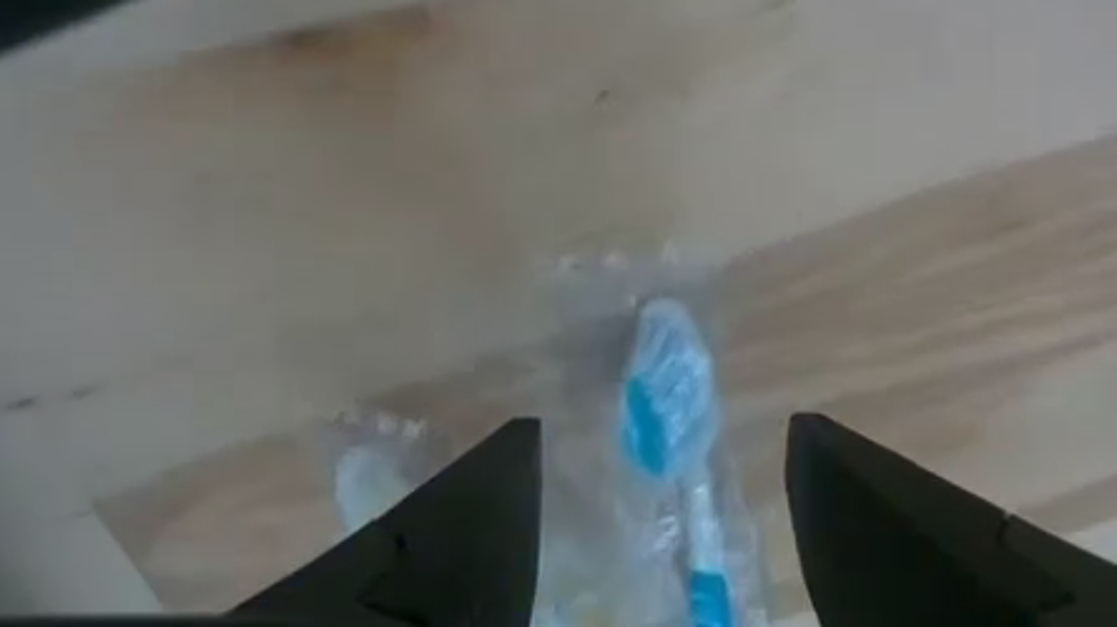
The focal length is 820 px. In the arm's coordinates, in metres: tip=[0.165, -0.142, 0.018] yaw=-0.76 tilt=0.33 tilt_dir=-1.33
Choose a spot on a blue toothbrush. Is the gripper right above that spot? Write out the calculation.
Blue toothbrush: at (711, 615)
Spot straight below the gripper: (608, 332)
Gap right in the picture ~ 0.021 m
Gap up in the picture ~ -0.071 m
Picture right, in the arm's axes = (cos(yaw), sin(yaw)) = (cos(-0.76), sin(-0.76)) = (0.725, -0.689)
Picture up, in the arm's axes = (-sin(yaw), cos(yaw)) = (0.689, 0.725)
Move = gap right * picture right + gap up * picture up = 0.021 * (0.725, -0.689) + (-0.071) * (0.689, 0.725) = (-0.034, -0.066) m
Goal = tip + move = (0.165, -0.142) + (-0.034, -0.066) = (0.131, -0.208) m
Distance to move = sqrt((-0.034)**2 + (-0.066)**2) = 0.074 m
Lined up (within 0.02 m)? 0.074 >= 0.02, so no
